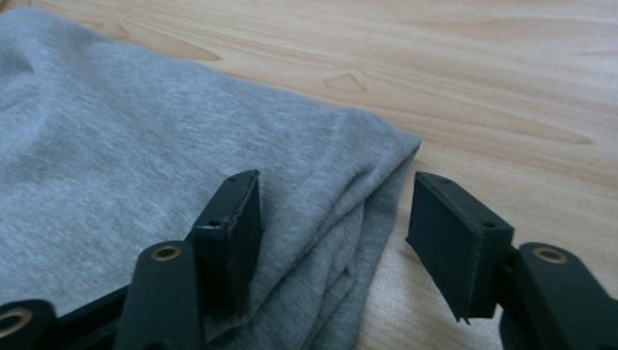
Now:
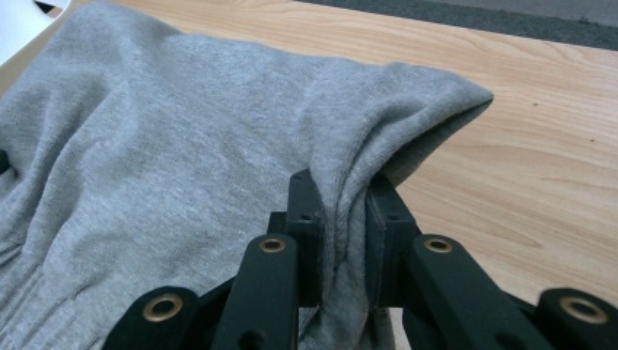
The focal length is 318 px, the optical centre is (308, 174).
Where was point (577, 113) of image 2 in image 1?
out of view
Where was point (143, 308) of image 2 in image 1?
on the gripper
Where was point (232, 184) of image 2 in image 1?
moved
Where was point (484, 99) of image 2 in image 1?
moved
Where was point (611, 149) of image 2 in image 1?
out of view
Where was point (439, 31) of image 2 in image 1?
out of view
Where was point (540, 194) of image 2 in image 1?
[579, 74]
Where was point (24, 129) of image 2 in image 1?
out of view
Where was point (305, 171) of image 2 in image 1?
moved
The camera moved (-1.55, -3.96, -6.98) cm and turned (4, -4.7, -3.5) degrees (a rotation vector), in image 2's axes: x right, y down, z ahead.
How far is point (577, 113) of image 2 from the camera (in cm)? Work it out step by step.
Match in image 1: out of view, so can't triangulate
Depth ≈ 22.4 cm
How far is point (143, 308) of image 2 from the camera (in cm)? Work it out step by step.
Match in image 1: it moves with the camera, so can't triangulate
Depth ≈ 5.5 cm
